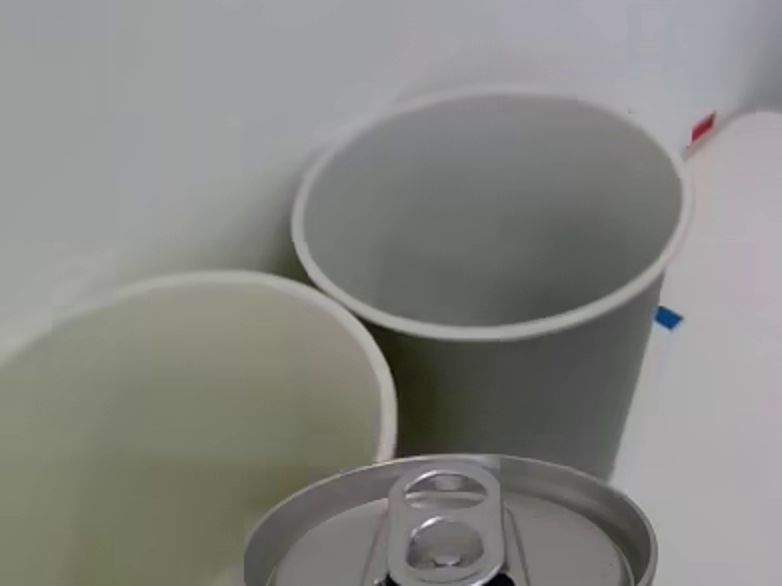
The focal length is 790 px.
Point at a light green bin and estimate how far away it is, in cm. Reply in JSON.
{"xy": [169, 471], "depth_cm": 45.6}
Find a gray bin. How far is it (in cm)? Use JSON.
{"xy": [499, 261], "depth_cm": 54.5}
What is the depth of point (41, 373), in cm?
37.5
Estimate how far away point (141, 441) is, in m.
0.433
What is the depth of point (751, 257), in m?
0.708
